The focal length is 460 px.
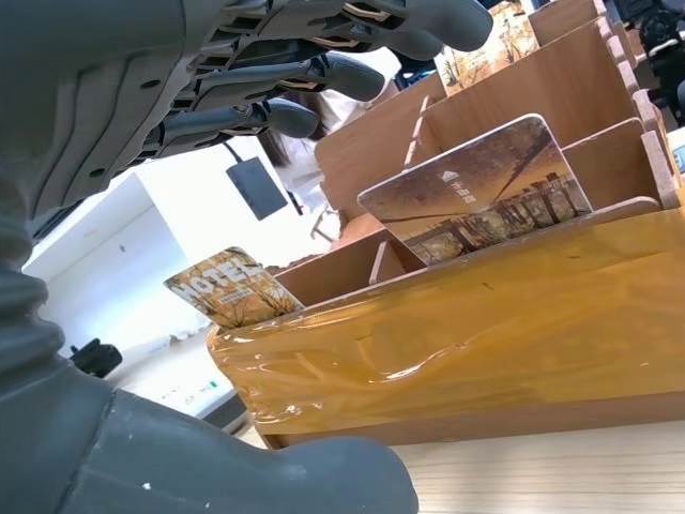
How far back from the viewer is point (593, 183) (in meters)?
0.133

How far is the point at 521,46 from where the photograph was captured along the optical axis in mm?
221

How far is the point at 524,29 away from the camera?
221 mm

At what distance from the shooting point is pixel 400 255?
17.2 cm

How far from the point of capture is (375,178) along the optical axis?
0.991 feet
